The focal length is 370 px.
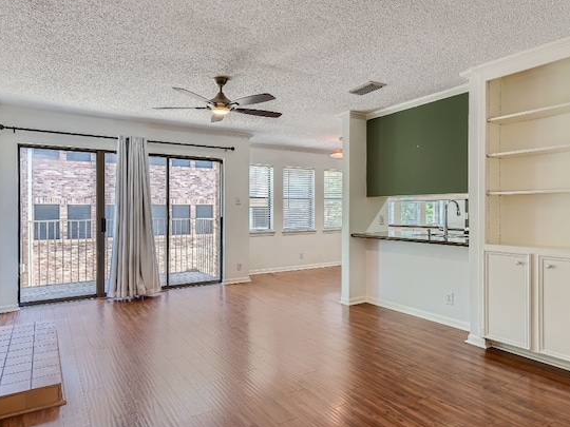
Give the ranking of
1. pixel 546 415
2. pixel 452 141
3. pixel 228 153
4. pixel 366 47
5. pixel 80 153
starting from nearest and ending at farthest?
1. pixel 546 415
2. pixel 366 47
3. pixel 452 141
4. pixel 80 153
5. pixel 228 153

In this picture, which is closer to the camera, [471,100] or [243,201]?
[471,100]

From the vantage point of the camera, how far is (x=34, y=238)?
5302 mm

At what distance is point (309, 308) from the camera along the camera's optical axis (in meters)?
4.88

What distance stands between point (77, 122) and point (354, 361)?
4.69m

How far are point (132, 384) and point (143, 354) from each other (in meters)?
0.57

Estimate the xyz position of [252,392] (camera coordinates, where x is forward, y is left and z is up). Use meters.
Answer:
(2.62, 0.23, -1.27)

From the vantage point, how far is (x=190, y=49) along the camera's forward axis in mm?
2968

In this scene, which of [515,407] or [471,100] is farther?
[471,100]

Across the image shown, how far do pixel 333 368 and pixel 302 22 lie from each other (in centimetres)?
265

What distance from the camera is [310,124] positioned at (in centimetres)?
584

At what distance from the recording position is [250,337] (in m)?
3.74

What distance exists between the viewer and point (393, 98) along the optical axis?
4.47m

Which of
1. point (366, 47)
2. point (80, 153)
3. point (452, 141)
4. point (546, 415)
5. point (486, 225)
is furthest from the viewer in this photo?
point (80, 153)

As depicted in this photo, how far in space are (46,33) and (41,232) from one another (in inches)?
145

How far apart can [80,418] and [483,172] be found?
378 centimetres

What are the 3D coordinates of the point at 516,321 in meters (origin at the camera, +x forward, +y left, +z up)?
(3.31, -1.99, -0.93)

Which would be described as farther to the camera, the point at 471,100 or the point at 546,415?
the point at 471,100

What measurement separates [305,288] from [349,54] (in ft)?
12.9

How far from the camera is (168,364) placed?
121 inches

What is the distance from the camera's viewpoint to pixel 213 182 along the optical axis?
256 inches

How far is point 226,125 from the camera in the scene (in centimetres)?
590

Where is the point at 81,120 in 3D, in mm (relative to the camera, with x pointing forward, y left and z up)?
(5052, 2874, 1313)
